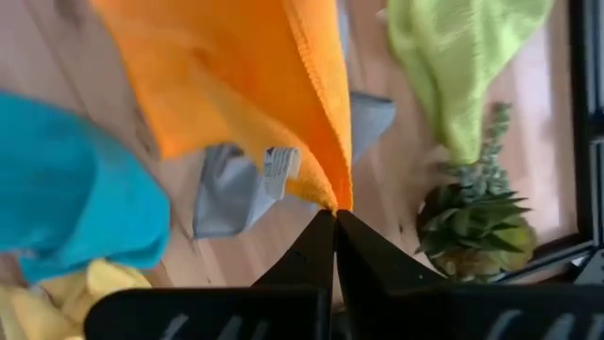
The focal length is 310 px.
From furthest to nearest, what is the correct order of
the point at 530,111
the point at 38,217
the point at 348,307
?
the point at 530,111 > the point at 38,217 > the point at 348,307

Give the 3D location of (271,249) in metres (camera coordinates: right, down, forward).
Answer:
(-0.040, 0.088, 0.344)

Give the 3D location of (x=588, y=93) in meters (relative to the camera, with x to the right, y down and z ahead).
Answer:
(0.306, -0.084, 0.330)

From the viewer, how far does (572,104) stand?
345 millimetres

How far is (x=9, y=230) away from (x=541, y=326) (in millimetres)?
413

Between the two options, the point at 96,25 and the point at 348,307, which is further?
the point at 96,25

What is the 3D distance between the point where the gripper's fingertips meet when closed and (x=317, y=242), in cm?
3.2

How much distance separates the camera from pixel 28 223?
29.7 centimetres

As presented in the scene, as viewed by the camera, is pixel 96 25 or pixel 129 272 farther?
pixel 129 272

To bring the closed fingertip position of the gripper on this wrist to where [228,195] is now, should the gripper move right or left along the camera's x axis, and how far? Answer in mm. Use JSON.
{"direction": "left", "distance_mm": 87}

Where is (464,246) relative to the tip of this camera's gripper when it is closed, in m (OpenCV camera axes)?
(0.135, 0.051, 0.172)

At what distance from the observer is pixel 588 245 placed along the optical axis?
1.266ft

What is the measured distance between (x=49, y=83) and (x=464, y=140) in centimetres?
39.3

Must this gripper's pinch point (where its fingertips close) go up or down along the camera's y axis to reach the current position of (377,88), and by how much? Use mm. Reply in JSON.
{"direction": "up", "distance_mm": 104}

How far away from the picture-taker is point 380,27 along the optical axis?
30.0 cm

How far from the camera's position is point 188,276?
339mm

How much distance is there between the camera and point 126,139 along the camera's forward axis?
295mm

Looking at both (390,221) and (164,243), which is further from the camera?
(390,221)

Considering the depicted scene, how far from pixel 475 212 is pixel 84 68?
1.235 feet

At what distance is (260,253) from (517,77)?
342 millimetres

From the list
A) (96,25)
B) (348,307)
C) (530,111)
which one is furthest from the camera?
(530,111)

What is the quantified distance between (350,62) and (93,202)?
0.274 m

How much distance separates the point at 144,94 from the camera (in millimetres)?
268

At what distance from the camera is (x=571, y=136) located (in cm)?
35.7

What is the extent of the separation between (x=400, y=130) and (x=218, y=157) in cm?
19.2

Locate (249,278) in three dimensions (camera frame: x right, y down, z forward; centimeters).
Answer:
(-6.6, 12.2, 34.9)

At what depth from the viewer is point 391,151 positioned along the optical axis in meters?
0.334
